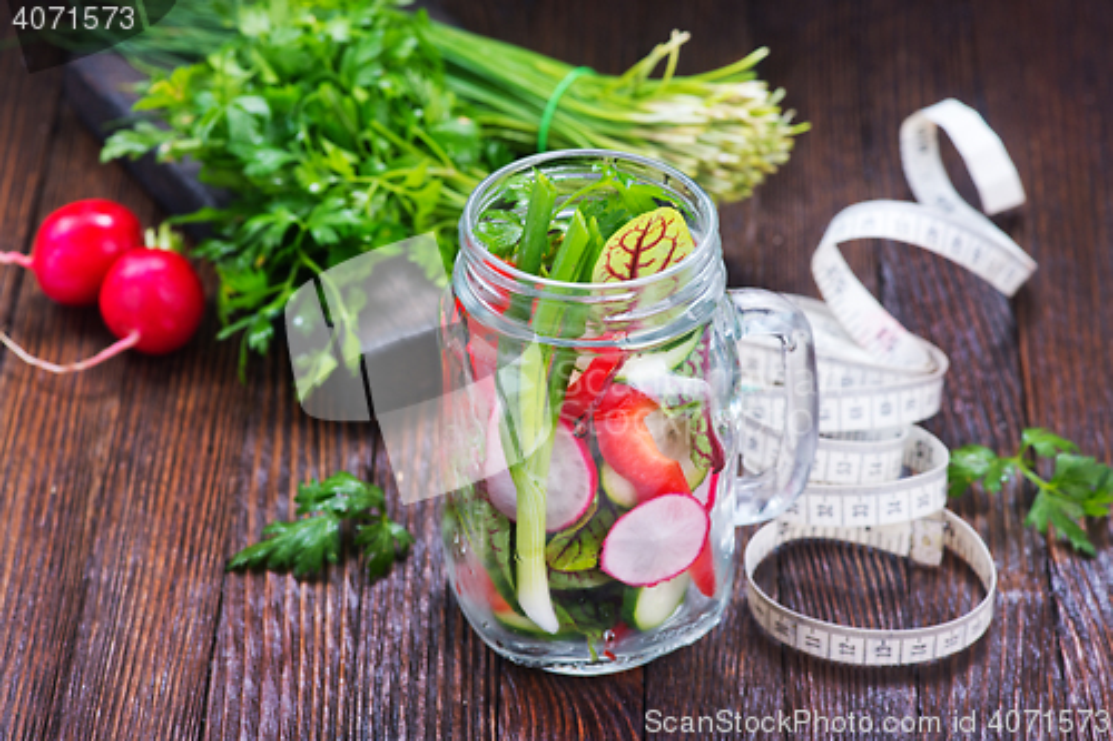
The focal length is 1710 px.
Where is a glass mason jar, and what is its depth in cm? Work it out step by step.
Pixel: (597, 457)
Edge pixels: (588, 670), (628, 154)
Size in pixels = √((628 − 588)² + (670 − 154)²) = 518 px
Actual size ≈ 13.9 cm
Distance = focal length × actual size ÷ size in pixels = 1710 × 13.9 ÷ 518 = 45.9 cm
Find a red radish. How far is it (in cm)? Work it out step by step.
Pixel: (559, 481)
Edge pixels: (484, 466), (595, 488)
Size in pixels = √((595 − 484)² + (488 − 466)²) = 113 px
Actual size ≈ 3.0 cm
Distance = focal length × actual size ÷ size in pixels = 1710 × 3.0 ÷ 113 = 45.4 cm
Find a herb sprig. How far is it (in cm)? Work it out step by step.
Pixel: (326, 530)
Edge pixels: (232, 557), (388, 517)
Size in pixels = √((388 − 232)² + (557 − 517)²) = 161 px
Actual size ≈ 5.0 cm
Distance = focal length × actual size ÷ size in pixels = 1710 × 5.0 ÷ 161 = 53.1 cm
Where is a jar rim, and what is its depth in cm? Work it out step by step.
Pixel: (573, 154)
Edge pixels: (464, 212), (717, 219)
Size in pixels = √((717 − 464)² + (219 − 212)²) = 253 px
Actual size ≈ 6.8 cm
Distance = focal length × actual size ÷ size in pixels = 1710 × 6.8 ÷ 253 = 46.0 cm
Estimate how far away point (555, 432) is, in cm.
44.9
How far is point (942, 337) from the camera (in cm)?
62.1
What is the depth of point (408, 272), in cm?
59.4
